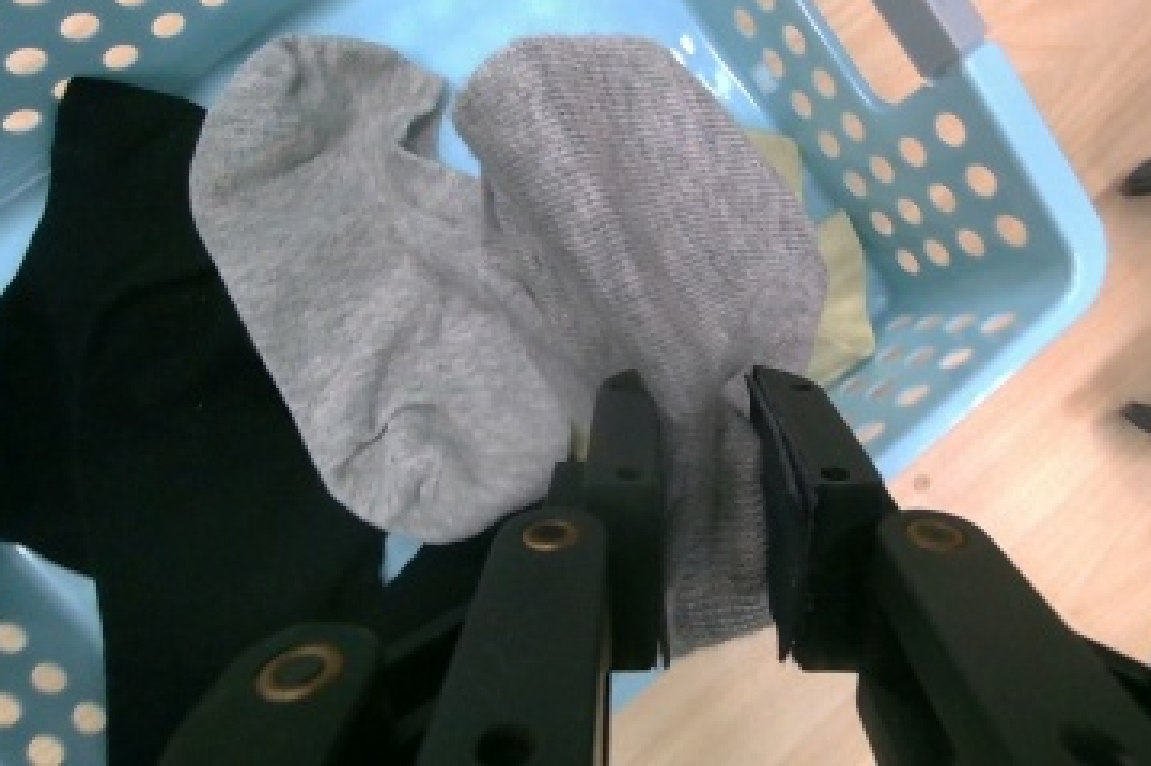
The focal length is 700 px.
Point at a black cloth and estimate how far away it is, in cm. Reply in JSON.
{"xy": [136, 466], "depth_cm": 19.3}
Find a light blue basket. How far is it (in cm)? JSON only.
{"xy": [940, 165], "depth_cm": 18.3}
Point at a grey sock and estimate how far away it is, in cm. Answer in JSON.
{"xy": [338, 219], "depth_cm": 19.4}
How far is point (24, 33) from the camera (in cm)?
16.2
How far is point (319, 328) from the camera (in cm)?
19.4
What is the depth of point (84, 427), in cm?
18.8
